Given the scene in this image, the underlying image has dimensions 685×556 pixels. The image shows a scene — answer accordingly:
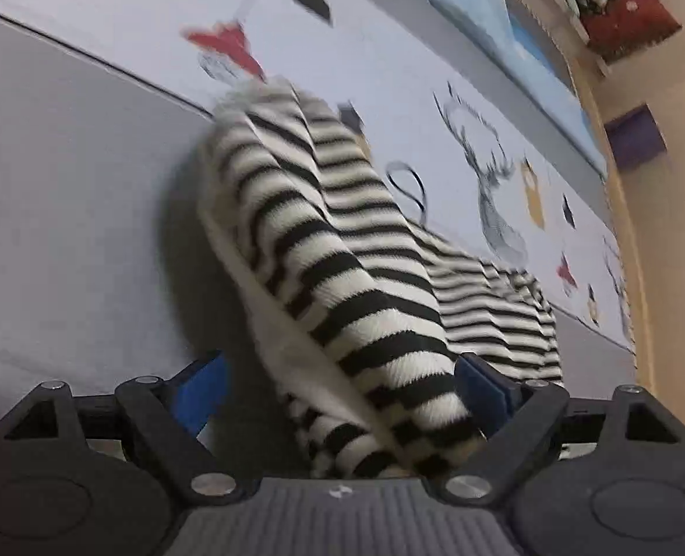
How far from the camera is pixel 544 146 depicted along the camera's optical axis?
2.505 ft

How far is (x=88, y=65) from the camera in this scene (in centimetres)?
22.6

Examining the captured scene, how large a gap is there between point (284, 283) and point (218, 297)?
100 mm

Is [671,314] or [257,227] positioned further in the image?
[671,314]

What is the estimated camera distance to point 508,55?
2.378 feet

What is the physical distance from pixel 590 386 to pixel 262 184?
672mm

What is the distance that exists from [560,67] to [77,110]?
4.534 ft

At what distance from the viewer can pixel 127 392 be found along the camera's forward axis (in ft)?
0.29

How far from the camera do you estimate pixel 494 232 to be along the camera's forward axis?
0.51 meters

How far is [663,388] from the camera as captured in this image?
1.05 m

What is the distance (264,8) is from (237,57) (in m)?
0.08

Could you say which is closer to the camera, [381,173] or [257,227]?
[257,227]

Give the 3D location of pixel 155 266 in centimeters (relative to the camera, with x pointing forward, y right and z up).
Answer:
(23.5, -10.8, 0.6)

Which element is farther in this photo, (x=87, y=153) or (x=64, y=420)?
(x=87, y=153)

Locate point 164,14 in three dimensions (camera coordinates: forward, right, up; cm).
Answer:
(27.3, -14.1, 20.5)

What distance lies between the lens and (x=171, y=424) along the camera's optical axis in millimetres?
78

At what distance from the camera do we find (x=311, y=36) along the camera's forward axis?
384 millimetres

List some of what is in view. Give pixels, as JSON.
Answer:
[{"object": "black-and-white striped knit garment", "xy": [333, 237]}]
